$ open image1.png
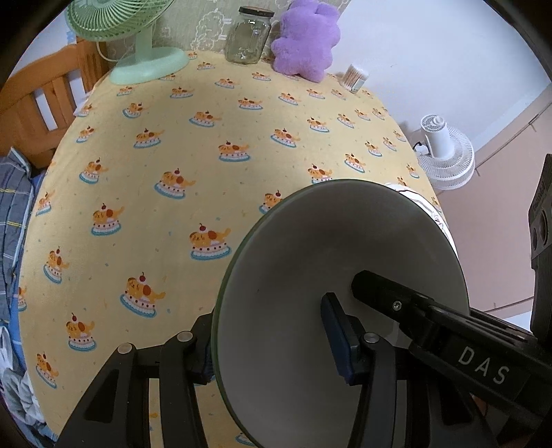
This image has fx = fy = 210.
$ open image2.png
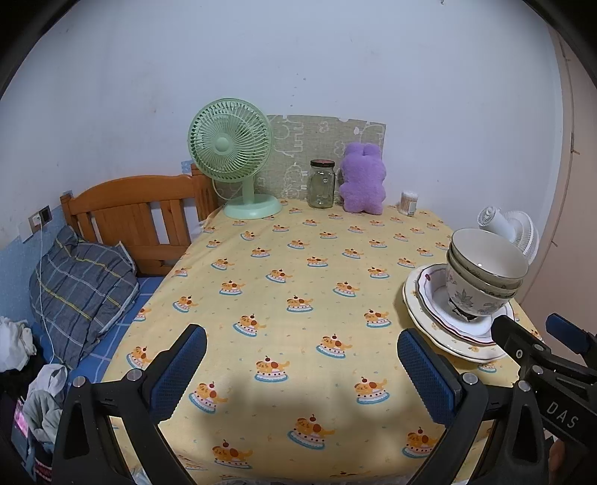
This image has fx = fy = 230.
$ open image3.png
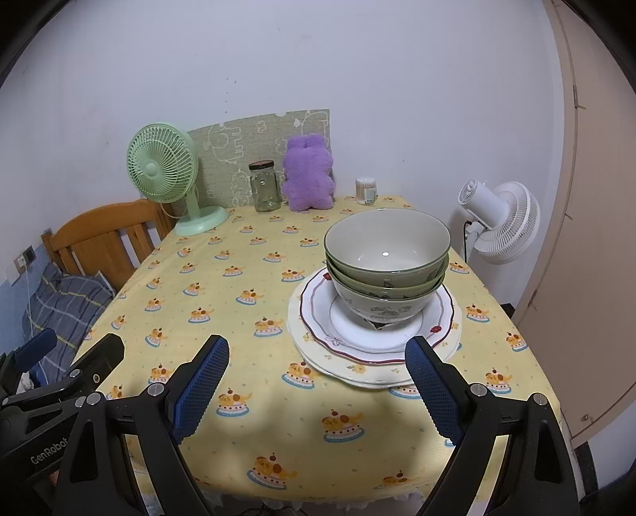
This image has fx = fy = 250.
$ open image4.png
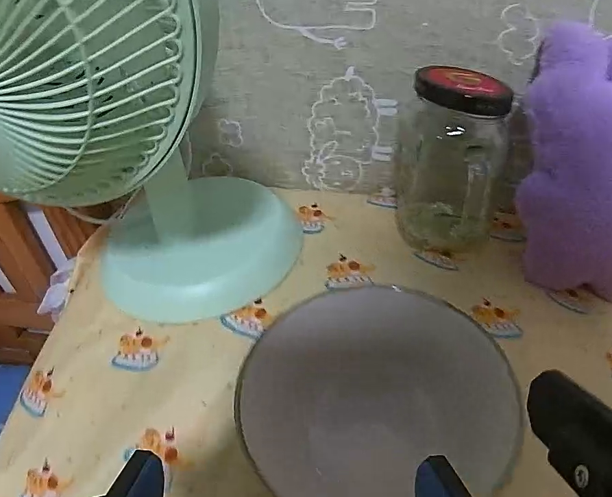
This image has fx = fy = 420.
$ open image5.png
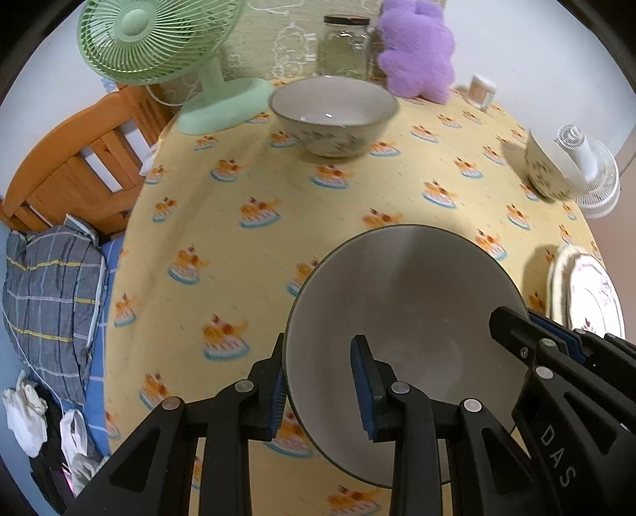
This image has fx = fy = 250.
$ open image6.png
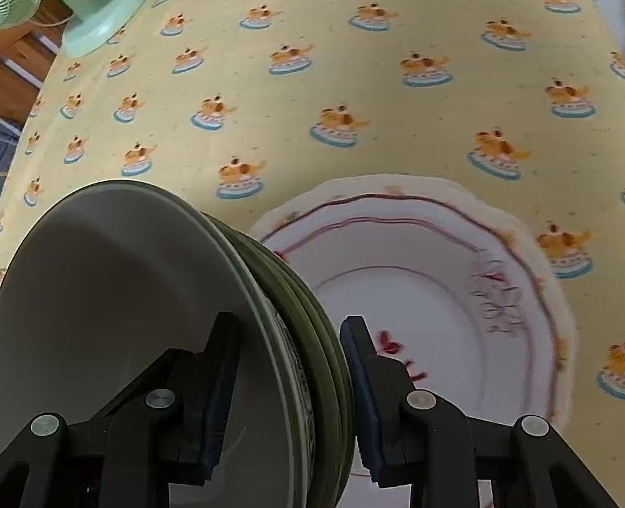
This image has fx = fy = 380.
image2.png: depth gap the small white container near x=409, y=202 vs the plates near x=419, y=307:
370 mm.
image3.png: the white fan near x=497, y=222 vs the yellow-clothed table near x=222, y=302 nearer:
The yellow-clothed table.
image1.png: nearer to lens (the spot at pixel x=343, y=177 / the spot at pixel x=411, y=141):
The spot at pixel x=343, y=177.
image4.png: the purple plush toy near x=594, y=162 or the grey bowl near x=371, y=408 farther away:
The purple plush toy.
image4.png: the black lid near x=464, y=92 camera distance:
248 mm.
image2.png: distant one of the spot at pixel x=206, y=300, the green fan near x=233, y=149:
The green fan near x=233, y=149.
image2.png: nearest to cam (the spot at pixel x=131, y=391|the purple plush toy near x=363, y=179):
The spot at pixel x=131, y=391.
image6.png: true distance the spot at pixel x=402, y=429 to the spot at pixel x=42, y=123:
535 mm.
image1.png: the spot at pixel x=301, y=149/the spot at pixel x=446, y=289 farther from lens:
The spot at pixel x=301, y=149.
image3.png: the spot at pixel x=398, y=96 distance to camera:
555 mm.
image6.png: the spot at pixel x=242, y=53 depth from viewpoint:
312 mm.
